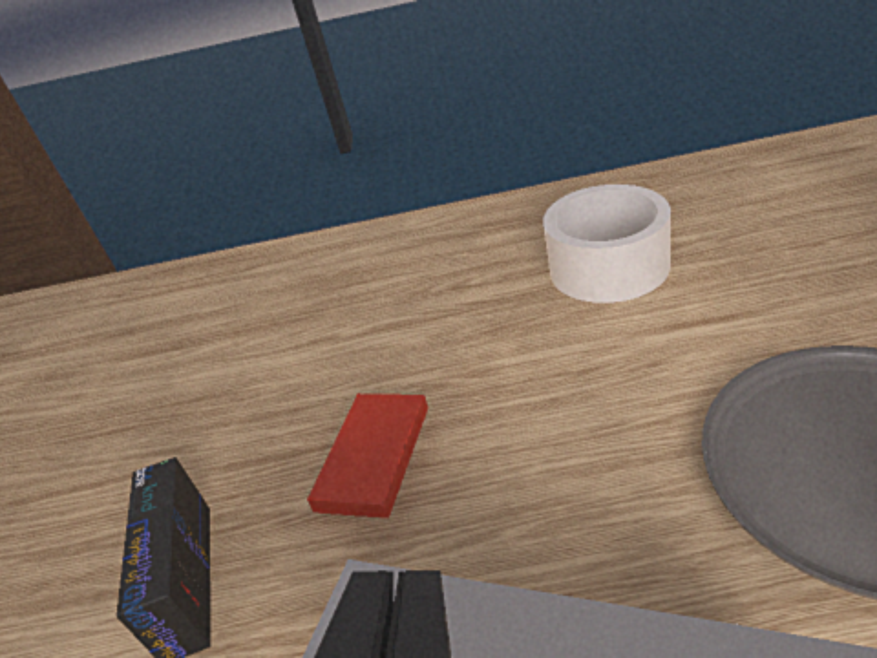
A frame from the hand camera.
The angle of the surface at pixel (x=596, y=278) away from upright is 0 degrees.
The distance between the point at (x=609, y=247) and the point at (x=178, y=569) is 33cm.
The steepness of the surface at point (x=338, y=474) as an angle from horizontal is 0 degrees.
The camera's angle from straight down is 53 degrees.
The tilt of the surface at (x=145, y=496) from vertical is 90 degrees.
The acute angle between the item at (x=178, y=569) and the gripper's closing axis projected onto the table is 74 degrees.
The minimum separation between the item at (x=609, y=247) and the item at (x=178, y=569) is 29cm.
